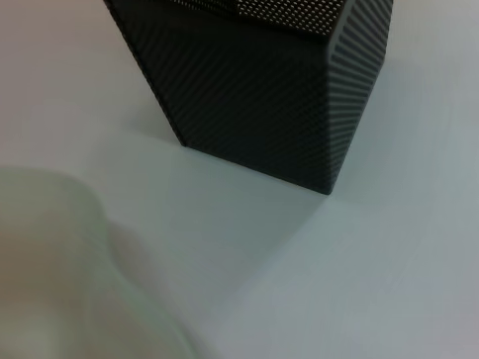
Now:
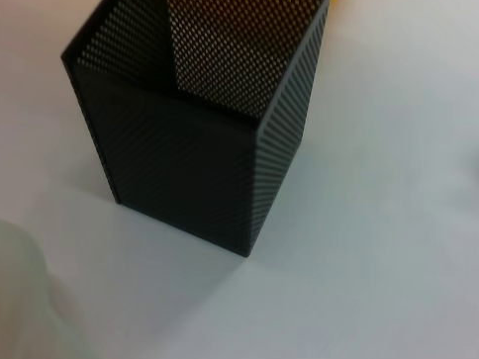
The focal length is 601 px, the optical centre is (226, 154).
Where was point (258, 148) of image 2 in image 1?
[331, 69]
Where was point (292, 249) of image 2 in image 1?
[379, 183]
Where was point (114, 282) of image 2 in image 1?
[186, 229]
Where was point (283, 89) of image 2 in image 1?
out of view
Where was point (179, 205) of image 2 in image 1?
[248, 142]
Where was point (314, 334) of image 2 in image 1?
[410, 276]
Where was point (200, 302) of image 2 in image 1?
[279, 245]
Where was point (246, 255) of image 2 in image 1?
[328, 193]
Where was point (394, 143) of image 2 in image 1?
out of view
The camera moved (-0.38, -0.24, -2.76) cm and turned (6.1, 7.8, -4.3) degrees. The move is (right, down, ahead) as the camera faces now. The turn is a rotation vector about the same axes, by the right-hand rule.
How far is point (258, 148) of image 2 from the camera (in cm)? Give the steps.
Same point in image 1: (331, 69)
Lens distortion: small
Corrected for the turn = (331, 69) rotated by (-6.1, -7.8, 4.3) degrees = (251, 139)
Shift in y = 139 - 148 = -9 px, too small to triangulate
Depth ≈ 19.9 cm
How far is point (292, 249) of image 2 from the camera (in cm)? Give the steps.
Same point in image 1: (379, 183)
Lens distortion: small
Corrected for the turn = (379, 183) rotated by (-6.1, -7.8, 4.3) degrees = (291, 254)
Shift in y = 254 - 249 = 5 px, too small to triangulate
Depth ≈ 28.2 cm
